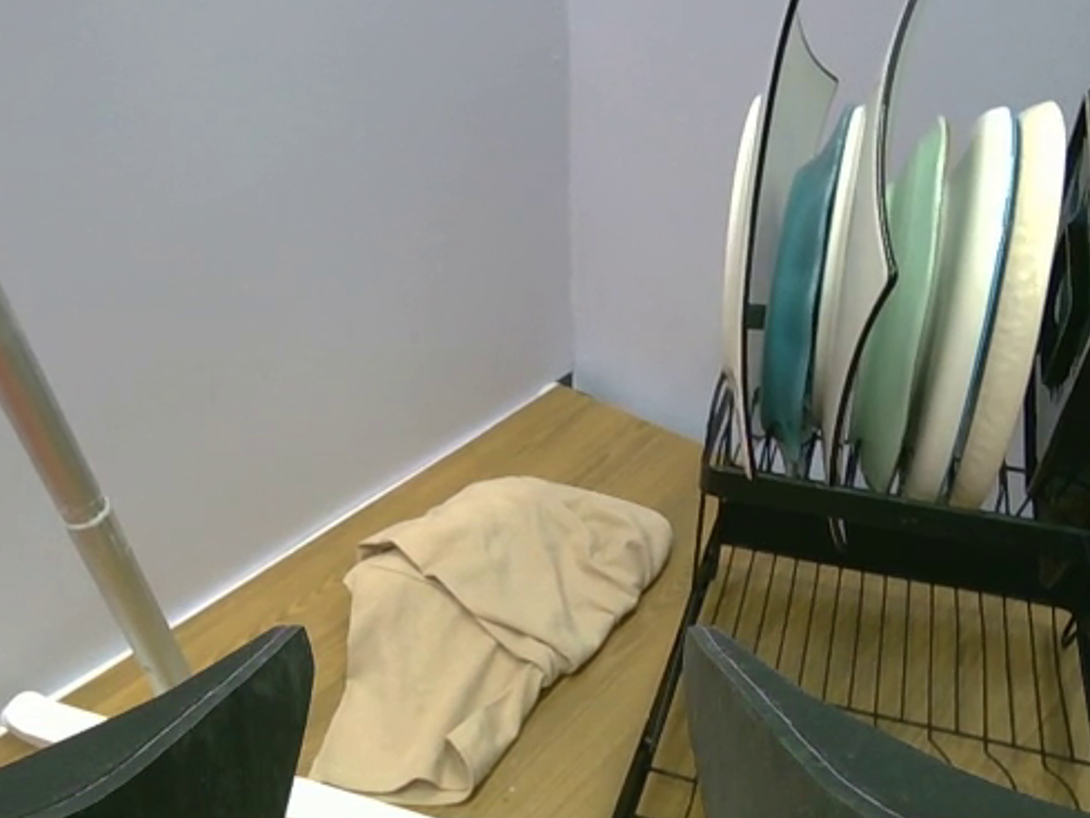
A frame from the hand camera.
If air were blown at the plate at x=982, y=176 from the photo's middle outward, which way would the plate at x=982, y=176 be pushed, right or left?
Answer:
right
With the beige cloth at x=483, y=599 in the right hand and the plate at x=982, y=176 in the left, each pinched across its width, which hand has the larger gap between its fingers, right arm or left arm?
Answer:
right arm
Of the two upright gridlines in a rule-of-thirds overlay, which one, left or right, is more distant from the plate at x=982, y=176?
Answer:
left
